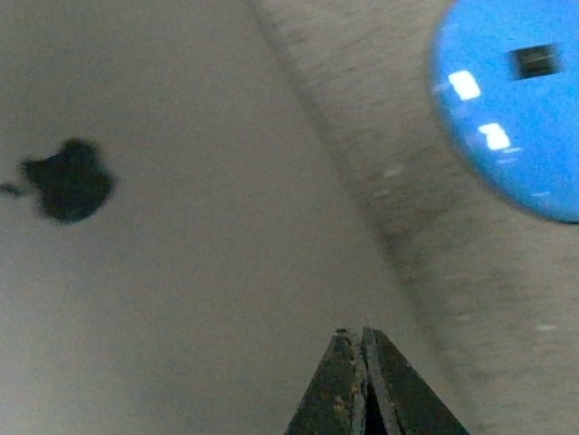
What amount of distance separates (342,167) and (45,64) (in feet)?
0.41

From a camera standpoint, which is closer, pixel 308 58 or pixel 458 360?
pixel 458 360

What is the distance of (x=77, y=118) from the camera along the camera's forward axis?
0.730 feet

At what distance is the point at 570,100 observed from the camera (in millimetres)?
278

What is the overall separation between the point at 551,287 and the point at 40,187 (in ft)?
0.74

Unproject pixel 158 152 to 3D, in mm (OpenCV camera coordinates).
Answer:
(-51, -25, 228)

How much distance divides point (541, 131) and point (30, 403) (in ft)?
0.79

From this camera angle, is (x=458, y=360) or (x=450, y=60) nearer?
(x=458, y=360)

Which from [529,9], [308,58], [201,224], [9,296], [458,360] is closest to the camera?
[9,296]

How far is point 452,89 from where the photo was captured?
11.04 inches

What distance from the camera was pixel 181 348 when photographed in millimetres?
209

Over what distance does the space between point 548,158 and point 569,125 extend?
0.02 meters

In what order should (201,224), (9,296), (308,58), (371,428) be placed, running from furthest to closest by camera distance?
(308,58) > (201,224) > (9,296) > (371,428)

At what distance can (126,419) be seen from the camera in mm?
197

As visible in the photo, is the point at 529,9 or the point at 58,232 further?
the point at 529,9

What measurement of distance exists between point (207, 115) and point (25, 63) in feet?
0.23

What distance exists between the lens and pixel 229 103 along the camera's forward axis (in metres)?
0.24

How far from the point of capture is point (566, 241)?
0.28 meters

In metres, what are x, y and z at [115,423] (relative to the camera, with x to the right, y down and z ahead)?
(-0.058, 0.068, 0.195)

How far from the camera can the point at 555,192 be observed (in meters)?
0.28

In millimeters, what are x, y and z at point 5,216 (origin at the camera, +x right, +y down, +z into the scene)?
(-98, -1, 204)

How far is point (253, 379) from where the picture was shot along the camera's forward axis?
21.4 cm

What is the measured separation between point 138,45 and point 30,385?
0.445 ft
